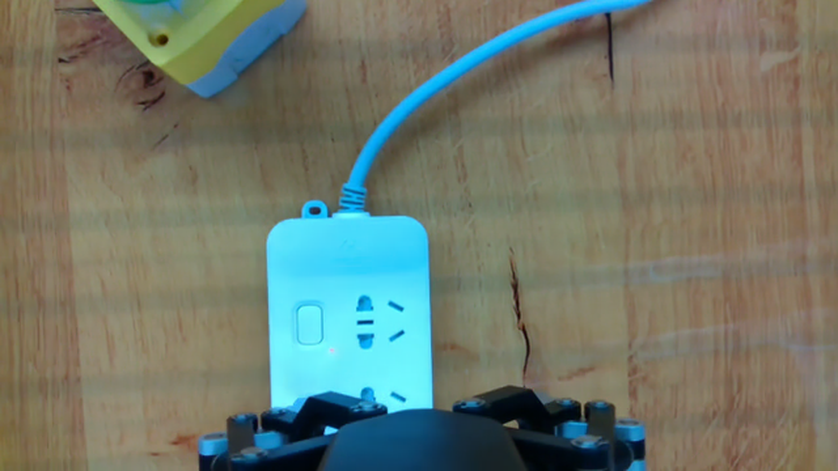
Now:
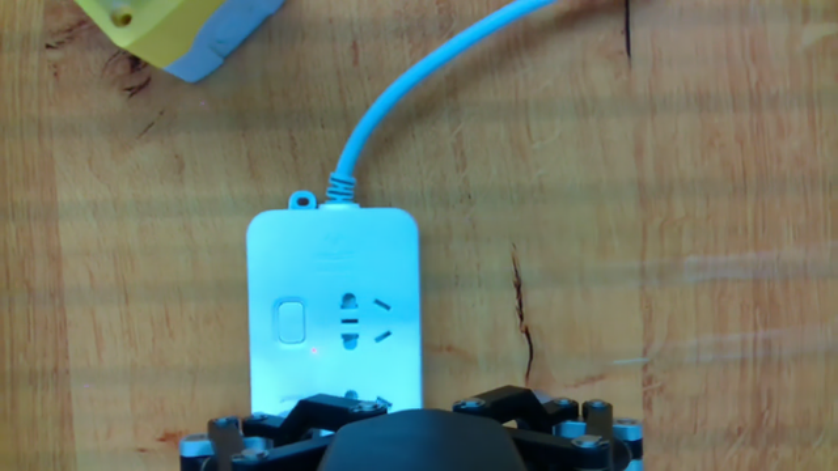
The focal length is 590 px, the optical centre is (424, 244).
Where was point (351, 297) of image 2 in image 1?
[367, 300]
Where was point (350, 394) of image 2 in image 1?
[365, 391]
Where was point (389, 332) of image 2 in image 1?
[402, 332]
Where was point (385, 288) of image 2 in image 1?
[398, 291]
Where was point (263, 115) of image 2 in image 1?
[275, 129]
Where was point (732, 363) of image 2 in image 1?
[706, 353]
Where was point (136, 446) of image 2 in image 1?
[149, 451]
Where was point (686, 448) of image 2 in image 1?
[667, 432]
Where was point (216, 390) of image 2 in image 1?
[230, 393]
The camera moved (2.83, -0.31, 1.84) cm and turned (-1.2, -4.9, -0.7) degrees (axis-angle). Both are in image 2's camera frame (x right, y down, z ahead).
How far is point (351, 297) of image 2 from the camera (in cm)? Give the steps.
Same point in image 1: (367, 300)
Lens distortion: small
Corrected for the turn = (367, 300) rotated by (1.2, 4.9, 0.7) degrees = (417, 287)
Disparity in x = 417 − 351 = 66 px
Pixels from centre = 417 − 424 = -7 px
Depth = (focal length × move right − pixels from centre × move ahead) ÷ disparity = (590 × 2.83 − (-7) × 1.84) ÷ 66 = (1669.7 − (-12.88)) ÷ 66 = 1682.58 ÷ 66 = 25.5 cm
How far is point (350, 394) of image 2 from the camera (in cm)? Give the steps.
Same point in image 1: (365, 391)
Lens distortion: small
Corrected for the turn = (365, 391) rotated by (1.2, 4.9, 0.7) degrees = (414, 377)
Disparity in x = 414 − 350 = 64 px
Pixels from centre = 414 − 424 = -10 px
Depth = (focal length × move right − pixels from centre × move ahead) ÷ disparity = (590 × 2.83 − (-10) × 1.84) ÷ 64 = (1669.7 − (-18.4)) ÷ 64 = 1688.1 ÷ 64 = 26.4 cm
